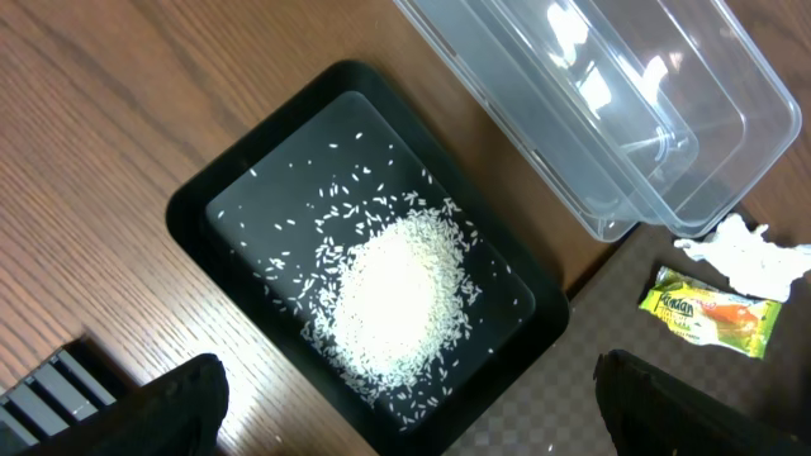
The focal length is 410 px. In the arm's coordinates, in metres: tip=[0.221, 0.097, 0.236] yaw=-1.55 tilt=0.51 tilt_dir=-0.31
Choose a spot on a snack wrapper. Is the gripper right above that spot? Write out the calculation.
Snack wrapper: at (711, 317)
Spot straight below the gripper: (352, 278)
Error right in the picture ≈ 0.327 m
Error up in the picture ≈ -0.038 m
Picture right, in the arm's axes = (cos(yaw), sin(yaw)) = (cos(-1.55), sin(-1.55)) = (0.021, -1.000)
Picture up, in the arm's axes = (-sin(yaw), cos(yaw)) = (1.000, 0.021)
Move = error right * picture right + error up * picture up = 0.327 * (0.021, -1.000) + (-0.038) * (1.000, 0.021) = (-0.031, -0.328) m
Target = tip + move = (0.221, 0.097) + (-0.031, -0.328) = (0.190, -0.231) m
Length of the move = sqrt((-0.031)^2 + (-0.328)^2) = 0.329 m
Lined up (within 0.02 m)? 0.329 >= 0.02, so no
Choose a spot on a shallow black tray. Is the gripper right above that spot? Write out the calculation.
Shallow black tray: at (246, 185)
Spot straight below the gripper: (352, 278)
Error right in the picture ≈ -0.083 m
Error up in the picture ≈ 0.074 m
Picture right, in the arm's axes = (cos(yaw), sin(yaw)) = (cos(-1.55), sin(-1.55)) = (0.021, -1.000)
Picture up, in the arm's axes = (-sin(yaw), cos(yaw)) = (1.000, 0.021)
Move = error right * picture right + error up * picture up = -0.083 * (0.021, -1.000) + 0.074 * (1.000, 0.021) = (0.072, 0.085) m
Target = tip + move = (0.221, 0.097) + (0.072, 0.085) = (0.293, 0.182) m
Length of the move = sqrt(0.072^2 + 0.085^2) = 0.111 m
Lined up (within 0.02 m)? 0.111 >= 0.02, so no
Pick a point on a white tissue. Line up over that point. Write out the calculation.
White tissue: at (762, 266)
Spot straight below the gripper: (352, 278)
Error right in the picture ≈ 0.379 m
Error up in the picture ≈ 0.009 m
Picture right, in the arm's axes = (cos(yaw), sin(yaw)) = (cos(-1.55), sin(-1.55)) = (0.021, -1.000)
Picture up, in the arm's axes = (-sin(yaw), cos(yaw)) = (1.000, 0.021)
Move = error right * picture right + error up * picture up = 0.379 * (0.021, -1.000) + 0.009 * (1.000, 0.021) = (0.017, -0.379) m
Target = tip + move = (0.221, 0.097) + (0.017, -0.379) = (0.238, -0.282) m
Length of the move = sqrt(0.017^2 + (-0.379)^2) = 0.379 m
Lined up to begin with (within 0.02 m)? 0.379 >= 0.02, so no
